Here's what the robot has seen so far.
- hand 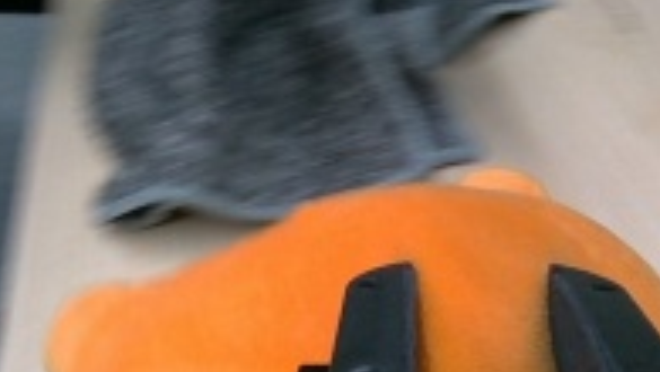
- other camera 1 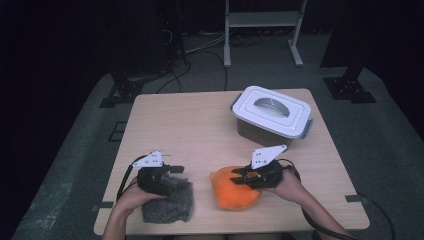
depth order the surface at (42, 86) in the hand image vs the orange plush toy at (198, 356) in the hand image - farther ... the surface at (42, 86) in the hand image
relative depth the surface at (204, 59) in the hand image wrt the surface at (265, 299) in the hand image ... 17.7 cm
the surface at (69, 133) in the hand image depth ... 31.0 cm
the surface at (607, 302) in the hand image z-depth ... 8.6 cm
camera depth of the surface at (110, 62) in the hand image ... 30.1 cm
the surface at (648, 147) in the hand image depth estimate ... 28.1 cm
